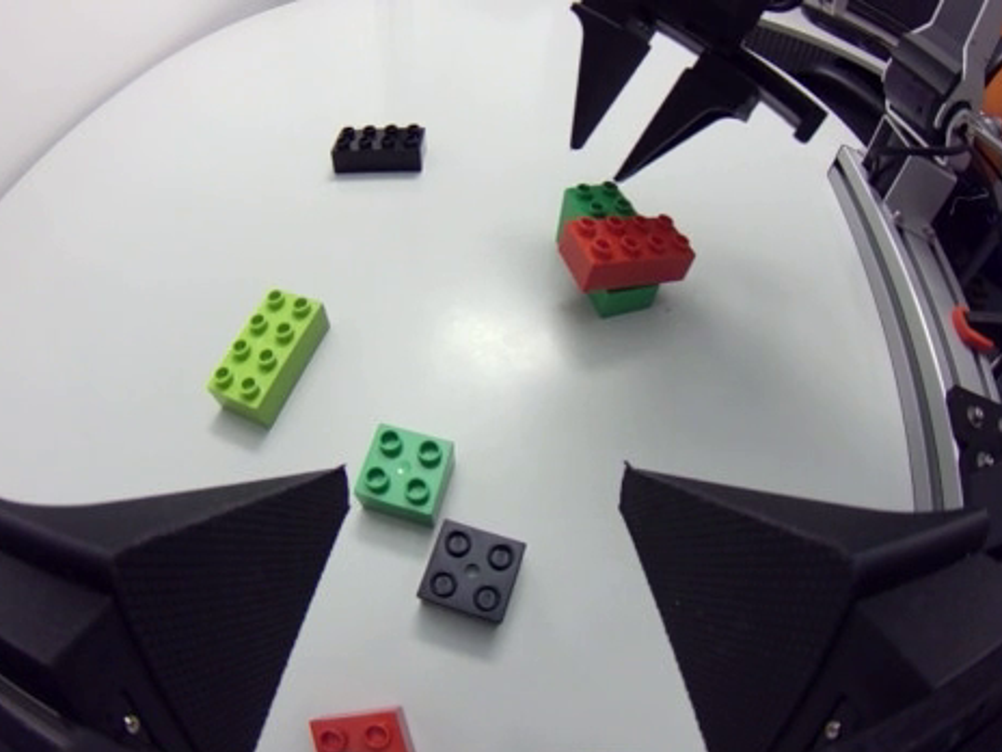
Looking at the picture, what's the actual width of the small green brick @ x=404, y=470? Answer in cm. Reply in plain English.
The true width of the small green brick @ x=404, y=470 is 3.3 cm.
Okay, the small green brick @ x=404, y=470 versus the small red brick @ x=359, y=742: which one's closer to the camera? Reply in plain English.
Depth-wise, of the small green brick @ x=404, y=470 and the small red brick @ x=359, y=742, the nearer is the small red brick.
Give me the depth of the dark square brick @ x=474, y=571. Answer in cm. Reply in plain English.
The dark square brick @ x=474, y=571 appears at a camera distance of 16.1 cm.
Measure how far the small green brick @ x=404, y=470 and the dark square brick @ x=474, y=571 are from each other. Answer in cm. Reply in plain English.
The vector from the small green brick @ x=404, y=470 to the dark square brick @ x=474, y=571 has a length of 4.6 cm.
